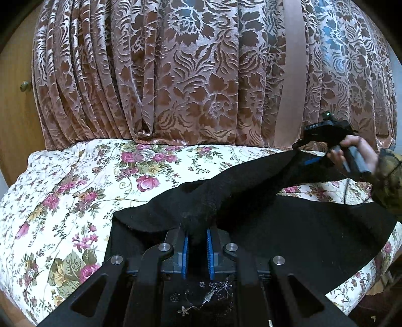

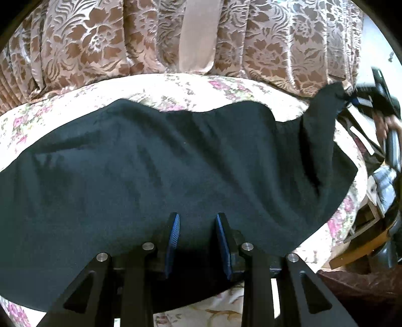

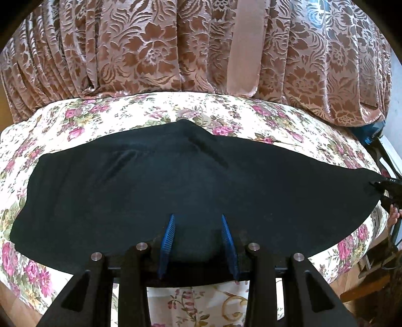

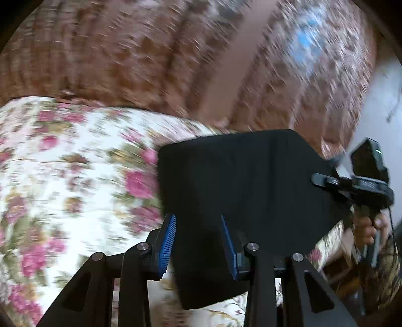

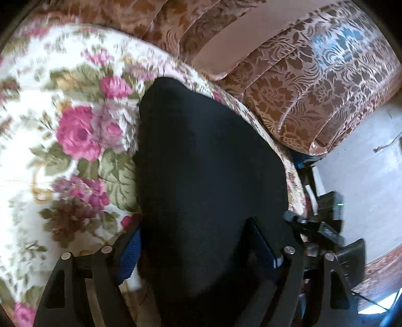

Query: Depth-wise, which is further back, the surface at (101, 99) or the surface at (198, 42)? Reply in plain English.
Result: Of the pair the surface at (101, 99) and the surface at (198, 42), the one farther out is the surface at (198, 42).
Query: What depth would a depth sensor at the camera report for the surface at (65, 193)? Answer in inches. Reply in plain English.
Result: From the viewpoint of this photo, the surface at (65, 193) is 3.2 inches away.
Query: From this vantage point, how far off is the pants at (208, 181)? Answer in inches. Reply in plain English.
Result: Seen from the camera, the pants at (208, 181) lies at a depth of 4.5 inches.
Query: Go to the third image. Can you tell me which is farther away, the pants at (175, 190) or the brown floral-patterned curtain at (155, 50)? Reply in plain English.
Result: Of the two, the pants at (175, 190) and the brown floral-patterned curtain at (155, 50), the farther is the brown floral-patterned curtain.
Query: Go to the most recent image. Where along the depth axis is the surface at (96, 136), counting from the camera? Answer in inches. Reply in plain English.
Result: From the lens, the surface at (96, 136) is about 4.6 inches away.
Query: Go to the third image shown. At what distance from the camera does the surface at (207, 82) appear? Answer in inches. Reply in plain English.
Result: The distance from the camera to the surface at (207, 82) is 17.5 inches.
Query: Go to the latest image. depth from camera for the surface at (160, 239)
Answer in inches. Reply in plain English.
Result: Relative to the camera, the surface at (160, 239) sits at a depth of 3.7 inches.
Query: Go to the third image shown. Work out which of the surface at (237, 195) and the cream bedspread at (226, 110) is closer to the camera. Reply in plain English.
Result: Of the surface at (237, 195) and the cream bedspread at (226, 110), the shallower in depth is the surface at (237, 195).
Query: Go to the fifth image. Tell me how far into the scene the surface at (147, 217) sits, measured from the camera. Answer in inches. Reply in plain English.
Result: The surface at (147, 217) is at a depth of 4.1 inches.
